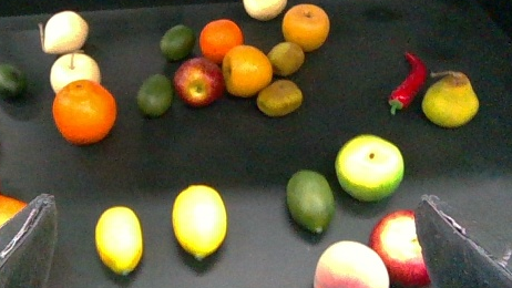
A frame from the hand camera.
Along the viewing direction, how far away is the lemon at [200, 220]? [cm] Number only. 53.4
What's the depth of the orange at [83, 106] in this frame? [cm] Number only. 65.2
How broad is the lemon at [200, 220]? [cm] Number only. 6.6
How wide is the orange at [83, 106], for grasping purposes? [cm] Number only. 9.5
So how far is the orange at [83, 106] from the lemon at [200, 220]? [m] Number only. 0.250
